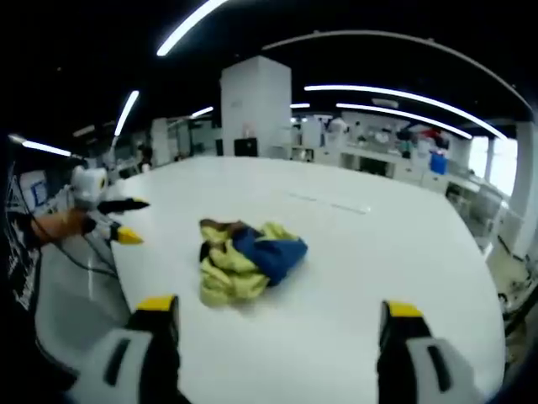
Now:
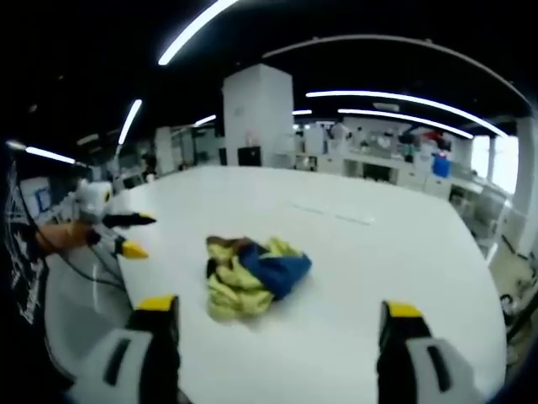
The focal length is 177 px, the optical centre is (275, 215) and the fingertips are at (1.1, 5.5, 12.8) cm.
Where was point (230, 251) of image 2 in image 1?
[225, 234]
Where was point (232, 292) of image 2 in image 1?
[225, 276]
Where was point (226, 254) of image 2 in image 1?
[220, 237]
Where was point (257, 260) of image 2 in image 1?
[252, 243]
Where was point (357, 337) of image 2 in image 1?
[355, 326]
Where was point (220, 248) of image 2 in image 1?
[214, 231]
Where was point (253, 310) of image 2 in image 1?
[246, 295]
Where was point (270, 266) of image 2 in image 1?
[265, 249]
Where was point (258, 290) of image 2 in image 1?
[252, 274]
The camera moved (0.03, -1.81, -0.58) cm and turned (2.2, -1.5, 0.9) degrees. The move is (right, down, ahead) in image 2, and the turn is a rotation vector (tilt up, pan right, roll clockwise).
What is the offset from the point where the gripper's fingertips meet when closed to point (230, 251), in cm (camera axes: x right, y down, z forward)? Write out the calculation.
Match in image 1: (225, 234)
Lens distortion: small
With the camera's turn undone = (225, 234) rotated by (-2.2, 1.5, -0.9) degrees = (230, 241)
Parallax in y = 241 - 251 = -10 px
Pixels from centre = 241 - 215 = 26 px
Depth = (focal length × move down - pixels from centre × move ahead) / parallax = (177 × (-1.81) - 26 × (-0.58)) / (-10) = (-320.37 - (-15.08)) / (-10) = -305.29 / (-10) = 30.5 cm
Right of the camera ≈ -8.0 cm
Down from the camera ≈ 6.4 cm
Offset = (right, down, depth) - fingertips = (-8.0, 6.4, 30.5) - (1.1, 5.5, 12.8) = (-9.1, 0.9, 17.7) cm
Would the fingertips close on that exact spot? no
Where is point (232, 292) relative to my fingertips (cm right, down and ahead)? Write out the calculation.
Match in image 1: (225, 276)
Lens distortion: small
With the camera's turn undone = (225, 276) rotated by (-2.2, 1.5, -0.9) degrees = (230, 284)
Parallax in y = 284 - 292 = -8 px, too small to triangulate
Depth by eye ≈ 24.8 cm
Right of the camera ≈ -6.6 cm
Down from the camera ≈ 11.8 cm
Offset = (right, down, depth) - fingertips = (-6.6, 11.8, 24.8) - (1.1, 5.5, 12.8) = (-7.7, 6.3, 12.0) cm
Would the fingertips close on that exact spot? no
